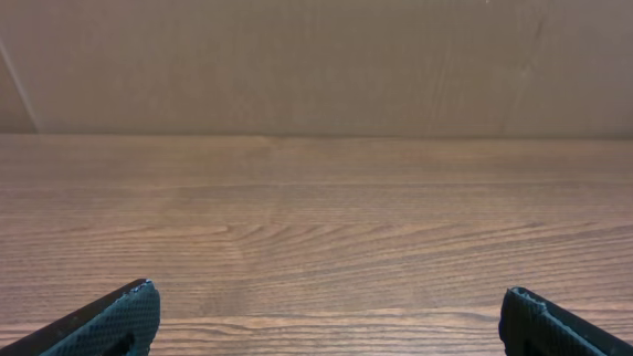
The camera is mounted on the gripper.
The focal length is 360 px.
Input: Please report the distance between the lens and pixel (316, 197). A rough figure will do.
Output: Around 46 cm.
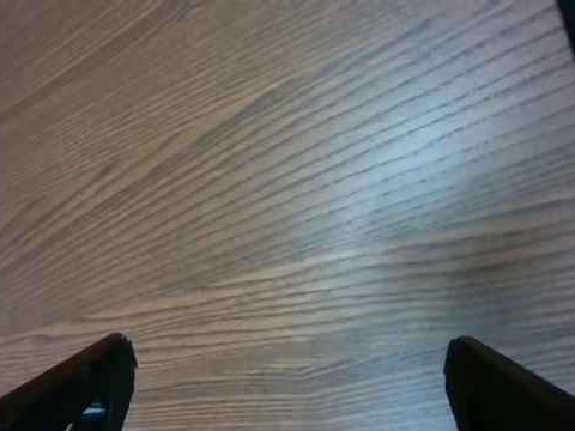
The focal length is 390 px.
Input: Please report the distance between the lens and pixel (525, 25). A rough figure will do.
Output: Around 21 cm.
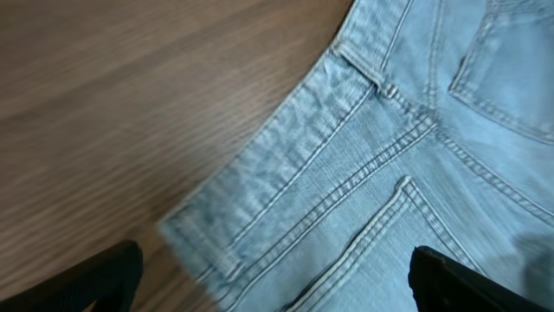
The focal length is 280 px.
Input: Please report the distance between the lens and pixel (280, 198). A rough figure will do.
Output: Around 19 cm.
